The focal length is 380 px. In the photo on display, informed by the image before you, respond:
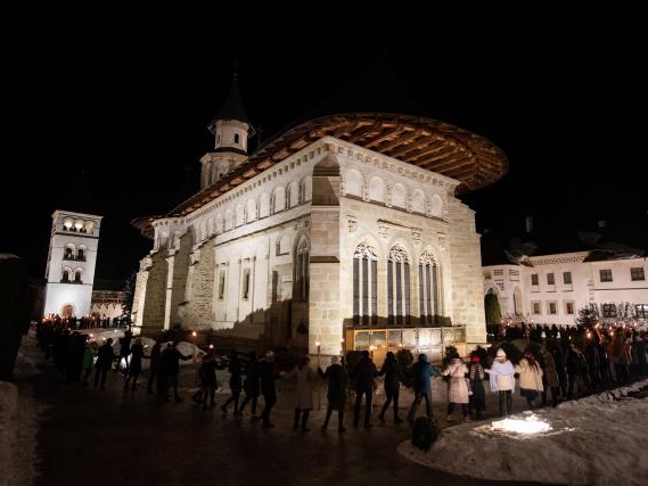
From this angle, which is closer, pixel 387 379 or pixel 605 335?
pixel 387 379

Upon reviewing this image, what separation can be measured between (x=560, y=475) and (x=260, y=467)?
397 centimetres

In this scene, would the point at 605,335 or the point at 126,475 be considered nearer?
the point at 126,475

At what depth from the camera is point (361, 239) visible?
52.0 feet

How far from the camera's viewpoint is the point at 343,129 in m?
14.7

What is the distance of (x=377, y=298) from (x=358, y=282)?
44.2 inches

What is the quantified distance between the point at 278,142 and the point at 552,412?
12.8 meters

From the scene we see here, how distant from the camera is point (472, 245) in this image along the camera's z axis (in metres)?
19.5

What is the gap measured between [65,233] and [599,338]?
55125mm

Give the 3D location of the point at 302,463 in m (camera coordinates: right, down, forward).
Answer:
(-0.31, 3.14, 5.46)

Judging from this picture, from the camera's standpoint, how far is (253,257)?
1963cm

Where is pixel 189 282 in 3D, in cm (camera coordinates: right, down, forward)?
(-812, 239, 2308)

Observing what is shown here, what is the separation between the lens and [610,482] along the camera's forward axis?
15.9ft

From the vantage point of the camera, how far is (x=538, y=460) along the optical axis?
526cm

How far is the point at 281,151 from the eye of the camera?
16640 mm

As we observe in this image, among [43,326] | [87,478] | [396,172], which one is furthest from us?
[43,326]

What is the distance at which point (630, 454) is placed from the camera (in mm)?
5352

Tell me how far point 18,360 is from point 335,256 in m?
14.7

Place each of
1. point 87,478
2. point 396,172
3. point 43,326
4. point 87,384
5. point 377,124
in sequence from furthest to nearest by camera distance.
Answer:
1. point 43,326
2. point 396,172
3. point 377,124
4. point 87,384
5. point 87,478

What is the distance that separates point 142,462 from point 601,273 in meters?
40.1

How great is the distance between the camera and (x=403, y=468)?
5319 millimetres

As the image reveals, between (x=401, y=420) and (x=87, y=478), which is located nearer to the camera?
(x=87, y=478)

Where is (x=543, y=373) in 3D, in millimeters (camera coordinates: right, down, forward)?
(5585, 3326, 9804)
